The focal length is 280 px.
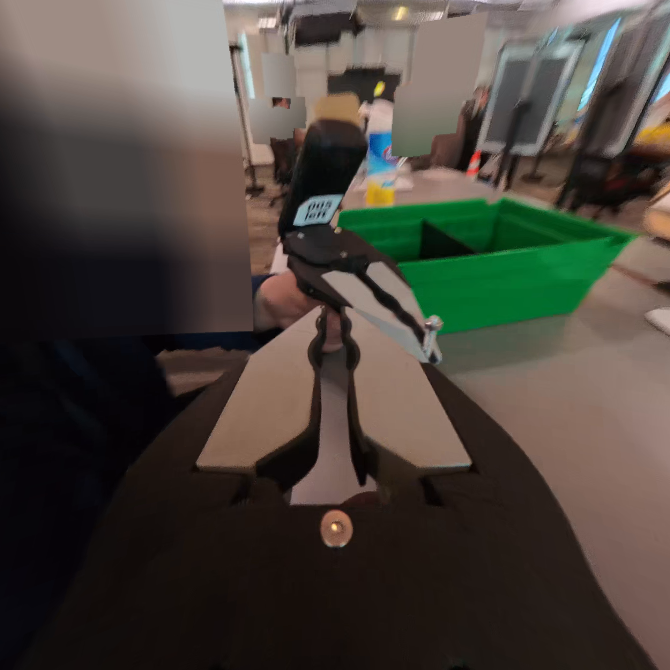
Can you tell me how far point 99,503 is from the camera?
21.1cm

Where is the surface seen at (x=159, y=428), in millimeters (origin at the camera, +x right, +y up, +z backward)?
(-178, -95, -287)

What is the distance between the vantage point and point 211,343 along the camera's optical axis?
0.356 m

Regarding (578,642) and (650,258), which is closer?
(578,642)

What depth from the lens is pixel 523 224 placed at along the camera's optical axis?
1.386 feet

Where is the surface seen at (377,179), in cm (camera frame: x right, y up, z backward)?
(11.2, 41.5, -74.9)

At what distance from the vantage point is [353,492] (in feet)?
0.646

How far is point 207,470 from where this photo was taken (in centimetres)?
6.3

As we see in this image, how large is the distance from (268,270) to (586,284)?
2.206 meters

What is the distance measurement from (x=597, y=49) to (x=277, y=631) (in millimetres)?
7847

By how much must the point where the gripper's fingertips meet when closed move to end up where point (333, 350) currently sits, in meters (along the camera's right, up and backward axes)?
(-0.002, -0.032, -0.161)

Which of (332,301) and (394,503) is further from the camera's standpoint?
(332,301)

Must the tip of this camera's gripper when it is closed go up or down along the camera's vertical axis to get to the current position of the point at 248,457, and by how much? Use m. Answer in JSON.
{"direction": "down", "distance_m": 0.043}

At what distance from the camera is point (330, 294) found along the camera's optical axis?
0.663 ft

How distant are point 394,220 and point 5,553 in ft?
1.630

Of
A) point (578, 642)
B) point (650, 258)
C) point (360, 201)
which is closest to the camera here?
point (578, 642)

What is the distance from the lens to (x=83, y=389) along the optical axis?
0.218 m

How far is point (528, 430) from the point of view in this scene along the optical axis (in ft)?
0.760

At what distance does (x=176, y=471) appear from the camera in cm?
6.2

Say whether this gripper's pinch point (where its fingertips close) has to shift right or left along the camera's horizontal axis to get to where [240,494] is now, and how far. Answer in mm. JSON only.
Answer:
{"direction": "left", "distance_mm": 20}

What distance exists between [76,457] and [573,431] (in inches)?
15.07

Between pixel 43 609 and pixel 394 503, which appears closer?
pixel 394 503

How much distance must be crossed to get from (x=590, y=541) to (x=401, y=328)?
0.560 ft

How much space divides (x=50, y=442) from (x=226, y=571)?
228 millimetres

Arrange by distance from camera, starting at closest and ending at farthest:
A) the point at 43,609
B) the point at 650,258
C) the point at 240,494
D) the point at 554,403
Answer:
the point at 240,494
the point at 43,609
the point at 554,403
the point at 650,258

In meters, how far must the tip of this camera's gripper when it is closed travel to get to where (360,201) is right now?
0.889

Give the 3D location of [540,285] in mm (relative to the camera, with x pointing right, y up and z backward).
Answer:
(231, 55, -316)
